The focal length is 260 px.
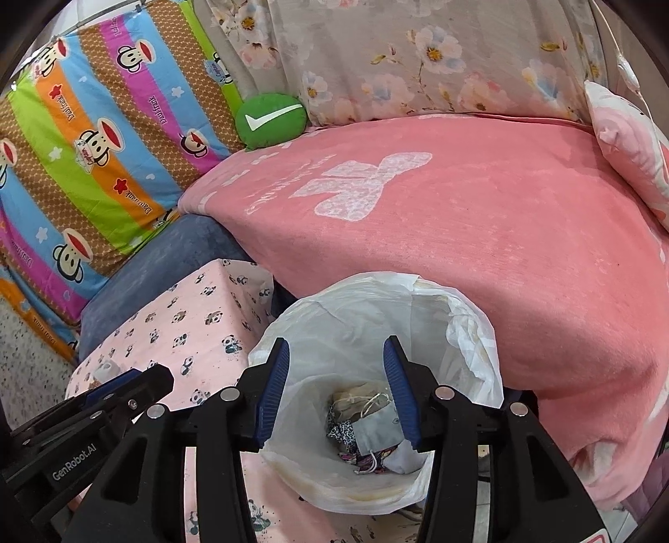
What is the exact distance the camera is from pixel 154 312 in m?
0.468

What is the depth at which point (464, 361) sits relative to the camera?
210 mm

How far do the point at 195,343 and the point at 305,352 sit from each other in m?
0.180

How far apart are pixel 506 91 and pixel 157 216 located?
4.568 ft

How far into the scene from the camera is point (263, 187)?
0.625 meters

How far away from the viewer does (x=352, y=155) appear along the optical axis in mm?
604

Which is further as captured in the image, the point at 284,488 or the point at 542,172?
the point at 542,172

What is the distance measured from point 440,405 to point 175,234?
1.018m

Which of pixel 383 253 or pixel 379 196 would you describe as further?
pixel 379 196

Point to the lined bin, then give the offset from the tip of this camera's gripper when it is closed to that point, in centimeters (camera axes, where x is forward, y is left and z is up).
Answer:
(455, 317), offset (10.7, -11.7, 0.1)

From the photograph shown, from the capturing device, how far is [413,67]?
0.601m

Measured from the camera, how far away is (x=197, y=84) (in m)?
0.811

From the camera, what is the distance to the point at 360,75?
29.13 inches

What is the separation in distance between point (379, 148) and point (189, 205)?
78.4cm

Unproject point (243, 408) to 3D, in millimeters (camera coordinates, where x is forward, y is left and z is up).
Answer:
(75, 31, -42)

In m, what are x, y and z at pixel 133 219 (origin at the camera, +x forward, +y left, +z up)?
(0.828, 0.858, 0.261)

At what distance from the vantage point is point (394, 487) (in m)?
0.151
